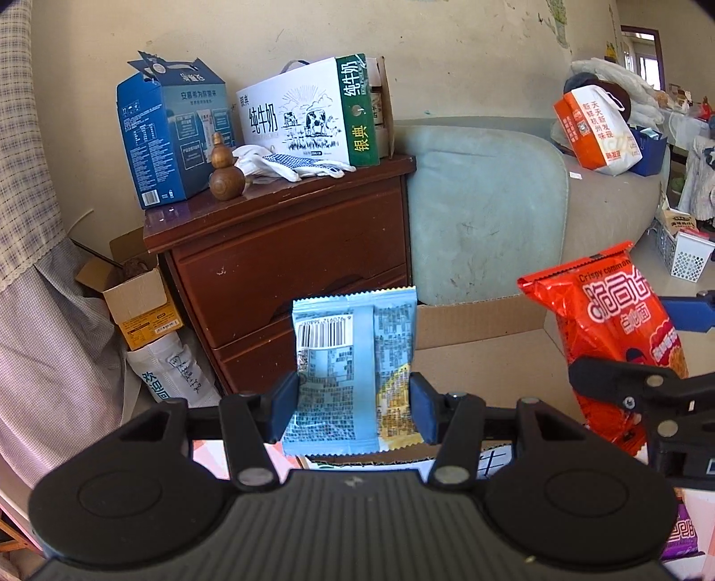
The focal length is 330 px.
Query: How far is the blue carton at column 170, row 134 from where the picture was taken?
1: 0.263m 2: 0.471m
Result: 2
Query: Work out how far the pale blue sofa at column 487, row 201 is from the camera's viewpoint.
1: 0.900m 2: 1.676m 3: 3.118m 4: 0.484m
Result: 4
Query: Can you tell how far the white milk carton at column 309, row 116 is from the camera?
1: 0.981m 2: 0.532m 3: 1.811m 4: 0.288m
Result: 2
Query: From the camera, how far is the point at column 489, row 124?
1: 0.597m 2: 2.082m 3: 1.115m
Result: 3
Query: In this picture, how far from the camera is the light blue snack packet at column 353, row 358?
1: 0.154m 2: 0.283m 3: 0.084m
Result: 1
